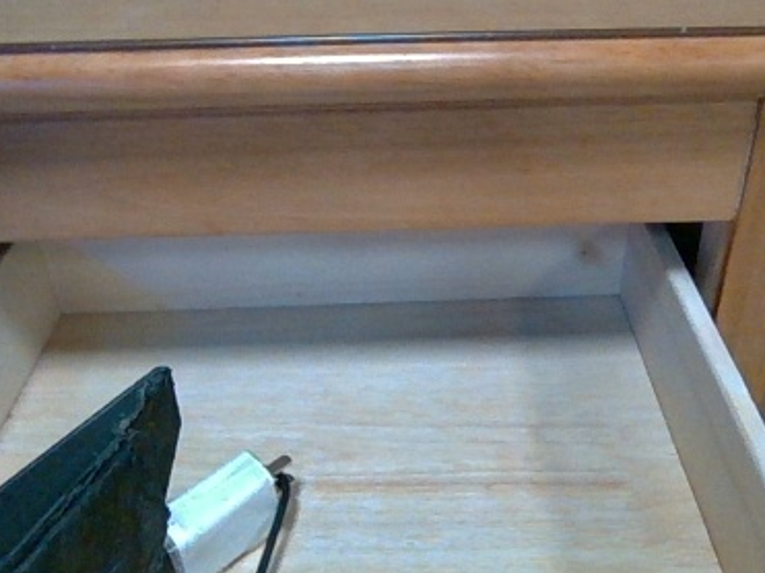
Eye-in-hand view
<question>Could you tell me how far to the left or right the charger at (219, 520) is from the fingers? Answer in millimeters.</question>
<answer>90 mm to the left or so.</answer>
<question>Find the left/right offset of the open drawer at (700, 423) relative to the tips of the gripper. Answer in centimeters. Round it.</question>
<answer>Close to 11 cm to the right.</answer>
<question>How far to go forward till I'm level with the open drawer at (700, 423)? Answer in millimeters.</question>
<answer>179 mm.</answer>
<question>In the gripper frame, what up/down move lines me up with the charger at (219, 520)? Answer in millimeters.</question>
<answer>Go 193 mm down.</answer>
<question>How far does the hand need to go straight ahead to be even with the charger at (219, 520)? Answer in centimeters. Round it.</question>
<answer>About 14 cm, forward only.</answer>
